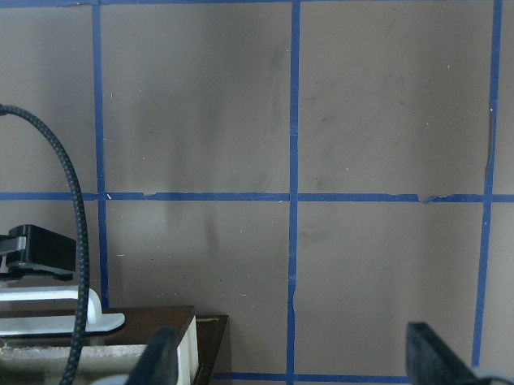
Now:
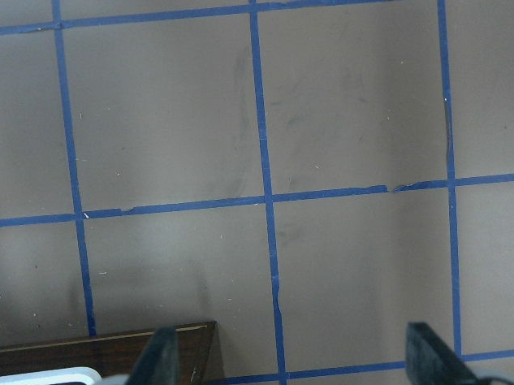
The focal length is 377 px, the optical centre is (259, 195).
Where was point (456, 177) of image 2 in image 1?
[493, 193]
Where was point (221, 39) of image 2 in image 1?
[260, 27]
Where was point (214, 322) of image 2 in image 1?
[226, 317]
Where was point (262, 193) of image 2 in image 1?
[287, 191]
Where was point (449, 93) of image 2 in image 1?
[496, 103]
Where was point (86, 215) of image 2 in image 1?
[109, 196]
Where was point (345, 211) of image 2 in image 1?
[372, 217]
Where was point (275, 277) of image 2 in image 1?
[292, 277]
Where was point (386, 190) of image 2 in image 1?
[418, 199]
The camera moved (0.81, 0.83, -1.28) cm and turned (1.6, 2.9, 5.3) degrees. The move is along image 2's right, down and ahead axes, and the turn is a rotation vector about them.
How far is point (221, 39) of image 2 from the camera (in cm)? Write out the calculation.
Same point in image 1: (260, 27)
Lens distortion: small
Without the rotation = (260, 27) rotated by (-1.6, -2.9, -5.3) degrees = (226, 41)
Parallax in x = 226 − 221 = 5 px, too small to triangulate
Estimated depth ≈ 46.9 cm
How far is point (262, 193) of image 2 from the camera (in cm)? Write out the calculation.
Same point in image 1: (287, 191)
Lens distortion: small
Without the rotation = (287, 191) rotated by (-1.6, -2.9, -5.3) degrees = (268, 200)
Parallax in y = 200 − 193 = 7 px, too small to triangulate
Estimated depth ≈ 48.6 cm
